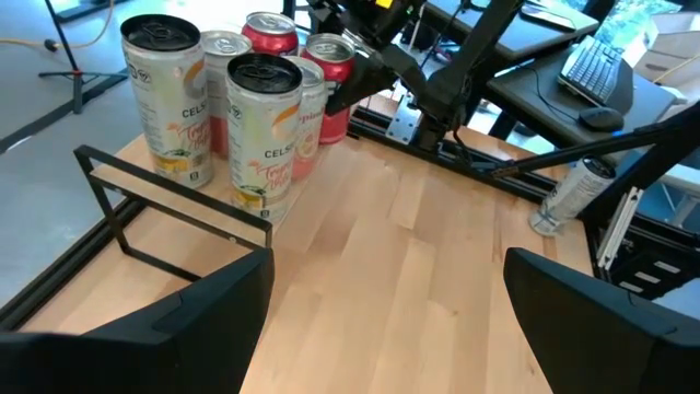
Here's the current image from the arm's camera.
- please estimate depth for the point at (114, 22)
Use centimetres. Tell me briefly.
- In this image, the depth of the point at (114, 22) is roughly 238.9 centimetres.
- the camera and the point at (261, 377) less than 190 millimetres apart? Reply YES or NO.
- NO
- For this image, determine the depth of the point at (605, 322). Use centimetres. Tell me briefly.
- The distance from the camera to the point at (605, 322) is 6.7 centimetres.
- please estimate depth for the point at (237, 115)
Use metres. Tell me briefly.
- The distance between the lens and the point at (237, 115) is 0.259 metres.
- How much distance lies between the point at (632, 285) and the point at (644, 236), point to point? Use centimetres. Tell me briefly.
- Between the point at (632, 285) and the point at (644, 236), the distance is 13.5 centimetres.
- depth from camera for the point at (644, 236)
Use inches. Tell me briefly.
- The point at (644, 236) appears at a camera distance of 26.9 inches.
